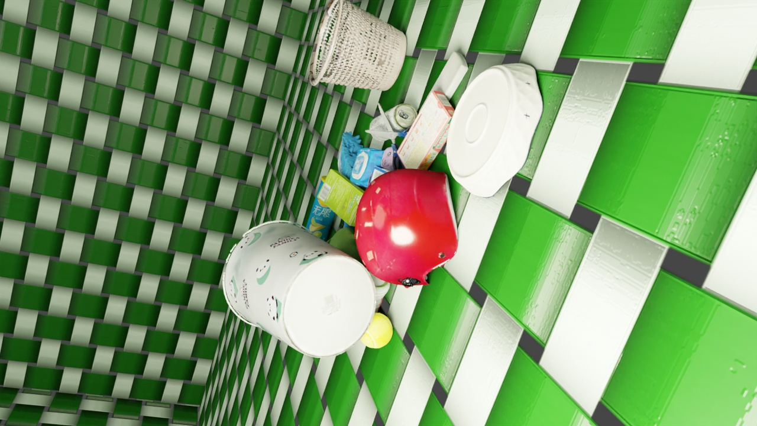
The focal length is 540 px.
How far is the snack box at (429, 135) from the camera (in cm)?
102.0
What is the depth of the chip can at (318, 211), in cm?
155.5
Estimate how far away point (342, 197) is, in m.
1.337
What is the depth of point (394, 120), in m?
1.166
